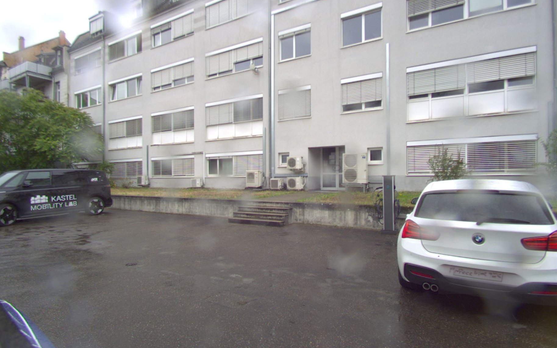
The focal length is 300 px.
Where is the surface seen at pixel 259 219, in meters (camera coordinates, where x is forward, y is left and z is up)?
(9.60, 0.61, -1.40)

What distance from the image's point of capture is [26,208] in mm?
10284

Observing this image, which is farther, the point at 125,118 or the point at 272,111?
the point at 125,118

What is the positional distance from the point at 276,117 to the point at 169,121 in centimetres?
854

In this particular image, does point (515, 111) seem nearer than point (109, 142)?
Yes

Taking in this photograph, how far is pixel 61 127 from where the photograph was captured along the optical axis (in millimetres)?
21506

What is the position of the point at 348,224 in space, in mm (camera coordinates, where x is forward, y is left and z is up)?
(8754, -1991, -1413)

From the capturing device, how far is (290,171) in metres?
15.9

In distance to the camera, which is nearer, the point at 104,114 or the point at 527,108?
the point at 527,108

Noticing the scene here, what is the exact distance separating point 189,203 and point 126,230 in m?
3.32

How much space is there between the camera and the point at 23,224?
10.4 metres

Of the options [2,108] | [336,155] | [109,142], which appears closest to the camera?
[336,155]

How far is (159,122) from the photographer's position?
21.4m

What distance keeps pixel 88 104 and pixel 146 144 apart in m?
11.3

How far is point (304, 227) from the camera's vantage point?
9223 mm

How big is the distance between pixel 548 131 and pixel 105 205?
1707cm

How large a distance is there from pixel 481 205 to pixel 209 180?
16.5 meters

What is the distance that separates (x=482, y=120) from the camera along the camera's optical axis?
38.7 ft

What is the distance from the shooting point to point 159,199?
12.8 metres

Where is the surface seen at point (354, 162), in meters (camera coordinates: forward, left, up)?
(13.60, -3.35, 0.48)

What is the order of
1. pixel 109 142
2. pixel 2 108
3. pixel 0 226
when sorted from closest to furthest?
pixel 0 226 → pixel 2 108 → pixel 109 142

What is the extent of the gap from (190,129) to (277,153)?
22.5 feet

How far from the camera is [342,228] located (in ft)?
28.4
